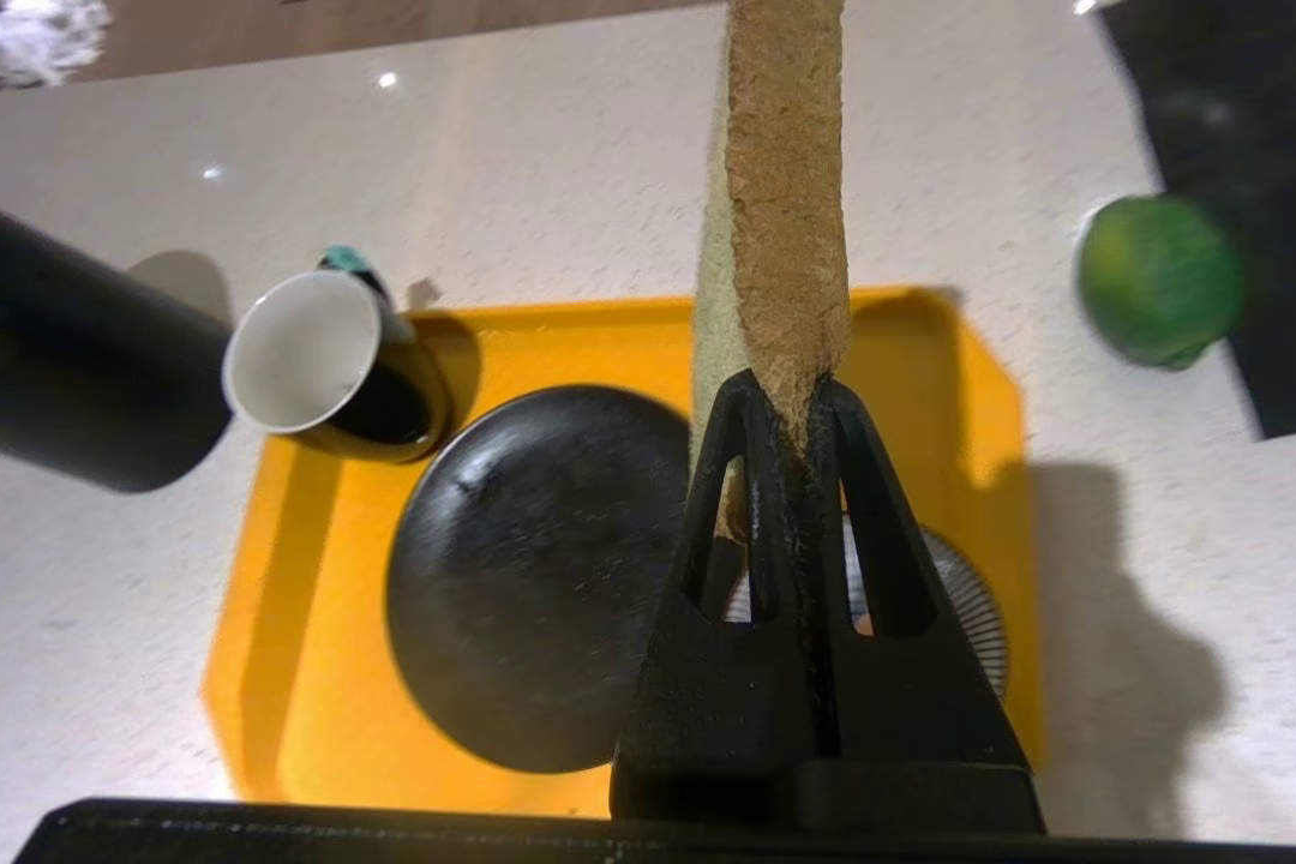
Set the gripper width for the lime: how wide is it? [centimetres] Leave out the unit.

8.3

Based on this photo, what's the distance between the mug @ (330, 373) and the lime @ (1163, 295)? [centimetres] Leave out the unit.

44.0

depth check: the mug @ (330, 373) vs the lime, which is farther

mug

